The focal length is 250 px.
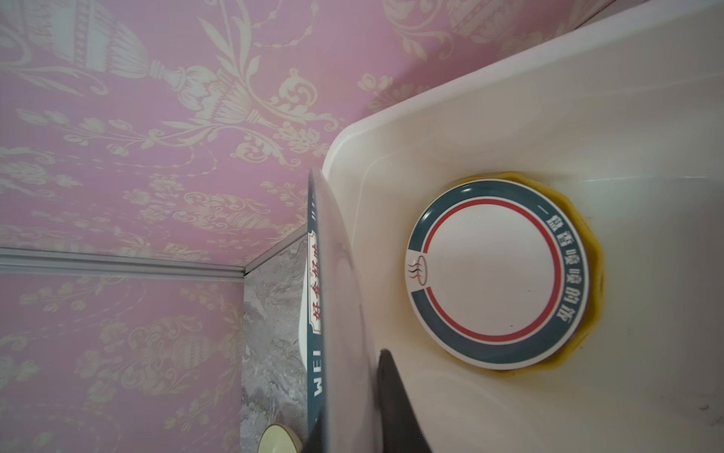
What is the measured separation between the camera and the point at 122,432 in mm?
559

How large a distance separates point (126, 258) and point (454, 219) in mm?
799

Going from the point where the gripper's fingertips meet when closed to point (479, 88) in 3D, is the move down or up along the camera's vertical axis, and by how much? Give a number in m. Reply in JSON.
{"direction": "up", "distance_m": 0.135}

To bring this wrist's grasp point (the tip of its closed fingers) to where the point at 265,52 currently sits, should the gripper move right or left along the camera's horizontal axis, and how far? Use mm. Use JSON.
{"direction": "left", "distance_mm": 104}

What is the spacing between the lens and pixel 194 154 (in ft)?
1.256

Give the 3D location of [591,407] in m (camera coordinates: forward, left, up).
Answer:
(0.232, -0.210, -0.158)

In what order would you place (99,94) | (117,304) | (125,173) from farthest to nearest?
(117,304) → (125,173) → (99,94)

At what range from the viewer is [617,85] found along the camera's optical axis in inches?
5.78

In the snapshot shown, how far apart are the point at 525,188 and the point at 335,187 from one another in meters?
0.193

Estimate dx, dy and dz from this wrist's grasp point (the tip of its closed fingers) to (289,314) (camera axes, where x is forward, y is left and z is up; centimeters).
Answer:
(49.1, 16.8, -14.8)

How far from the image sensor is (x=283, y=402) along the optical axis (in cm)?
54.5

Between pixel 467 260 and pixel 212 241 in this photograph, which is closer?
pixel 467 260

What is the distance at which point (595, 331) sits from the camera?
9.31 inches

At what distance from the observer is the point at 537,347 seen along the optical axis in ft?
0.752

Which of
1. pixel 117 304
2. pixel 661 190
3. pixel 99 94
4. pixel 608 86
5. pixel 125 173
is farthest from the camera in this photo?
pixel 117 304

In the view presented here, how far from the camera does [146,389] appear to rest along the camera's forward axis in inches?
23.99

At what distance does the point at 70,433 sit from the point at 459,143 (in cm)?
86.9

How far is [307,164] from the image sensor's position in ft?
1.450

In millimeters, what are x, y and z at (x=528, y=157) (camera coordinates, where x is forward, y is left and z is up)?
(247, -162, 59)

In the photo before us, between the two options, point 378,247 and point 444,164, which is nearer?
point 444,164

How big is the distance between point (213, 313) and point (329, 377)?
0.855m

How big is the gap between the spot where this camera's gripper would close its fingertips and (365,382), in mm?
22

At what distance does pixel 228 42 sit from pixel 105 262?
66.6 cm

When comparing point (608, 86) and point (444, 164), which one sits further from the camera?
point (444, 164)

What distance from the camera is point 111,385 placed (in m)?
0.573

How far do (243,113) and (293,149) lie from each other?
0.091 metres

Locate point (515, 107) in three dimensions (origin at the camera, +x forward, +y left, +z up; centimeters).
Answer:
(18.3, -11.0, 7.7)
